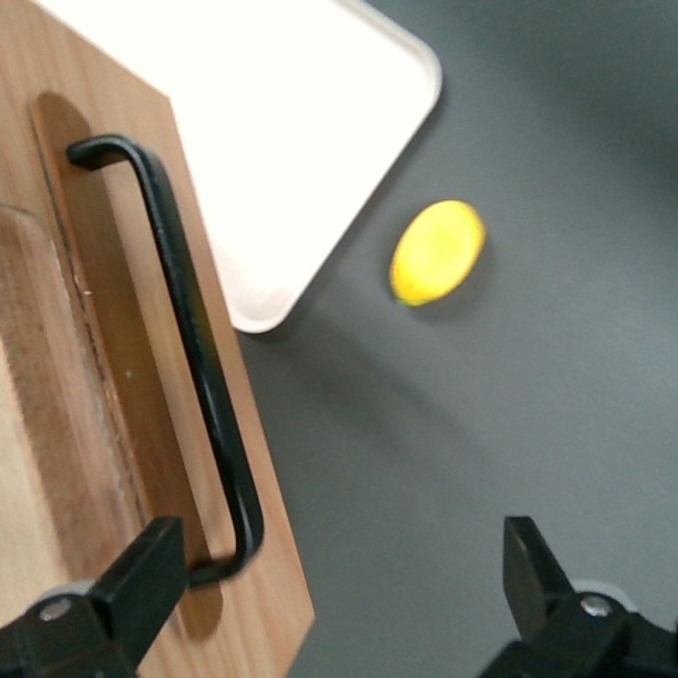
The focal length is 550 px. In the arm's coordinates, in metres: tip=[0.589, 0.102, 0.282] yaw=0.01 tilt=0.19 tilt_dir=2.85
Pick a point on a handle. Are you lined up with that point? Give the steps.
Handle: pixel (189, 353)
Going straight down, the gripper lands at: (429, 378)
Gap right in the image ≈ -0.051 m
Gap up in the image ≈ 0.049 m
Image right, in the arm's axes = (cos(yaw), sin(yaw)) = (cos(0.01), sin(0.01)) = (1.000, 0.010)
Image up, in the arm's axes = (-sin(yaw), cos(yaw)) = (-0.010, 1.000)
Move = gap right · image right + gap up · image up = -0.051 · (1.000, 0.010) + 0.049 · (-0.010, 1.000) = (-0.051, 0.048) m
Target = tip + move = (0.589, 0.102) + (-0.051, 0.048) = (0.538, 0.150) m
Distance to move = √((-0.051)² + 0.048²) = 0.070 m
Lined up (within 0.02 m)? 0.070 ≥ 0.02, so no
